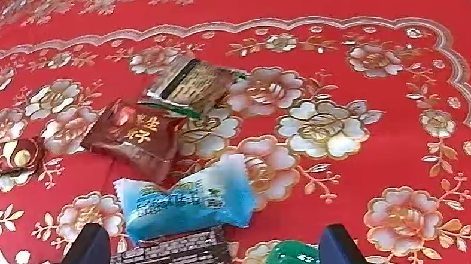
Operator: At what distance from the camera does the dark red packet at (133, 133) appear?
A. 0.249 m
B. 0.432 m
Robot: A
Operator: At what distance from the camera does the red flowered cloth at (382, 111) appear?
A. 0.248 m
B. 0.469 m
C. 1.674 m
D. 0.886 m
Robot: A
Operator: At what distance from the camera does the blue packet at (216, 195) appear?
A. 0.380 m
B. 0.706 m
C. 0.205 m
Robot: C
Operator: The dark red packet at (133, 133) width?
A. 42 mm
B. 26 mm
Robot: A
